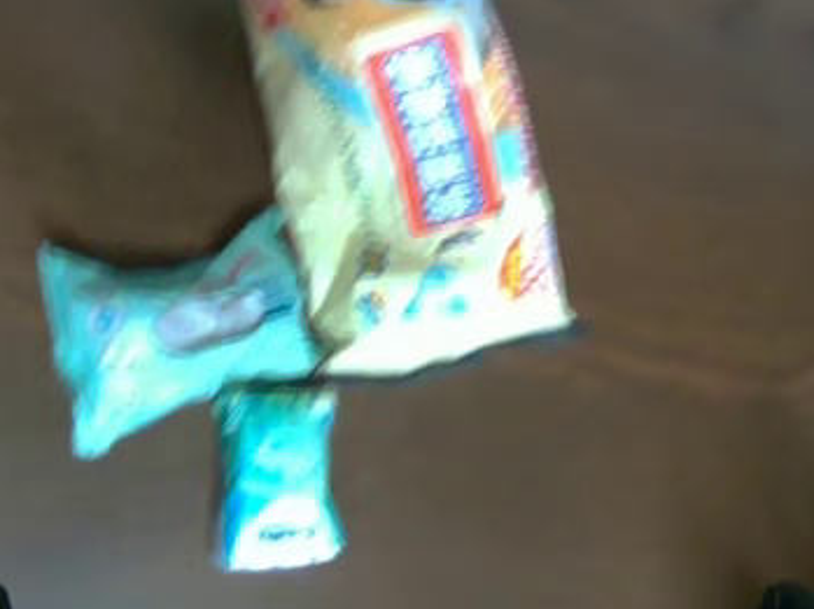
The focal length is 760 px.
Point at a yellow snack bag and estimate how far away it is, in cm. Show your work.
Pixel: (413, 204)
Edge pixels: (276, 172), (525, 109)
Size in the image = sqrt((525 - 276)^2 + (172 - 109)^2) = 257 px
Real size ≈ 11.5 cm
Distance from the camera = focal length * real size / size in the image = 760 * 11.5 / 257 = 34.0 cm
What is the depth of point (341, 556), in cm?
35.9
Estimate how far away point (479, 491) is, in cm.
39.3
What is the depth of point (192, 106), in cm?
35.2
